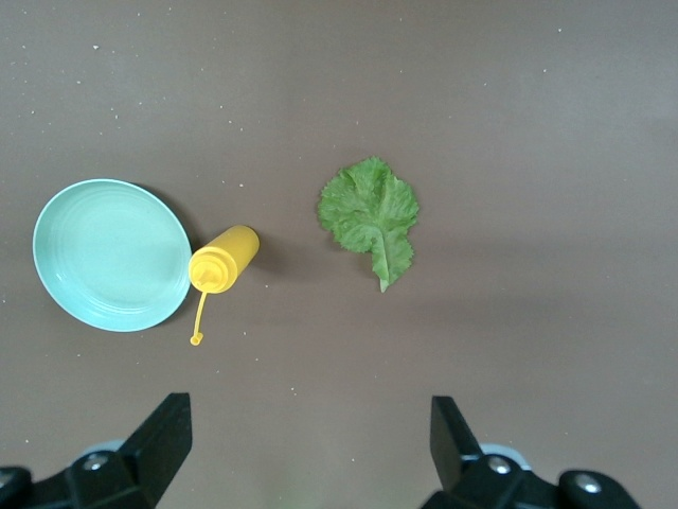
Someone told to hand over the right one of the green lettuce leaf and the yellow squeeze bottle at (x=225, y=259), as seen in this photo, gives the green lettuce leaf. Was that wrong? no
A guess about which side of the green lettuce leaf the yellow squeeze bottle at (x=225, y=259) is on turned out correct. Which side was guessed, right or left? left
